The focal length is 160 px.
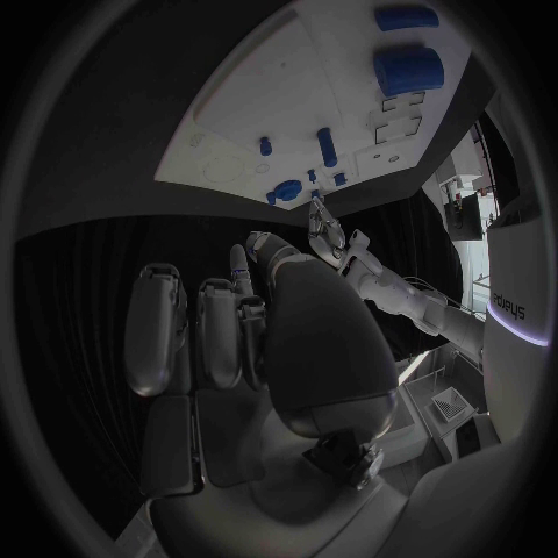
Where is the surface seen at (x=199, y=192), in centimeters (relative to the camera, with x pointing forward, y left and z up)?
(24.3, 13.6, 12.2)

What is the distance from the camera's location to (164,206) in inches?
9.41

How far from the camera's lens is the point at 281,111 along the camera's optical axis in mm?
115

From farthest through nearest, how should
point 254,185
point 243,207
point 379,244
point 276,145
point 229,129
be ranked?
point 379,244 > point 243,207 > point 254,185 > point 276,145 > point 229,129

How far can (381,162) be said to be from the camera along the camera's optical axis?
9.46 inches

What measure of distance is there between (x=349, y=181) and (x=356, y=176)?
0.096ft

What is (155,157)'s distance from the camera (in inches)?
5.21

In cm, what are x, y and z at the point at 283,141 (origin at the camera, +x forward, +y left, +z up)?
(15.9, -0.9, 13.1)

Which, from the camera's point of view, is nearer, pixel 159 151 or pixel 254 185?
pixel 159 151

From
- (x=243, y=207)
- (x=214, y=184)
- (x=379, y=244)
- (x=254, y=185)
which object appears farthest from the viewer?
(x=379, y=244)

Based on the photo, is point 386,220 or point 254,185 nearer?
point 254,185

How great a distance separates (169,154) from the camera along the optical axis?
0.438 feet

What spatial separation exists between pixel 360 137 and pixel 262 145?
158 millimetres

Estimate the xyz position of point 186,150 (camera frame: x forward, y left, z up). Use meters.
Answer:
(0.142, 0.104, 0.120)

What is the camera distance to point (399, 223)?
40.56 inches

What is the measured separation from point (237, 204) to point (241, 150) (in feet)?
0.58

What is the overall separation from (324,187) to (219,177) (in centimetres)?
26.1

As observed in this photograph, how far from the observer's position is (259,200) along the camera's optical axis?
1.148 ft

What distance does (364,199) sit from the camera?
51.8 cm

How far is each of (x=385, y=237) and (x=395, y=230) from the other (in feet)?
0.54

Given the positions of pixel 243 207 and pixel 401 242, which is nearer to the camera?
pixel 243 207

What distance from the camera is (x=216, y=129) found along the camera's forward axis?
0.12m

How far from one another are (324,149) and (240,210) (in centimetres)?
28.9
